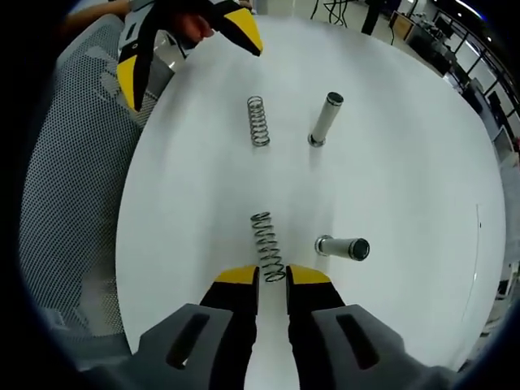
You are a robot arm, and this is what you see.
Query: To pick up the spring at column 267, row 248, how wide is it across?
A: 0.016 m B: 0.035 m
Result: A: 0.016 m
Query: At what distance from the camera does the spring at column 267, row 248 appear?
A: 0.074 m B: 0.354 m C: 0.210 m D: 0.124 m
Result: D: 0.124 m
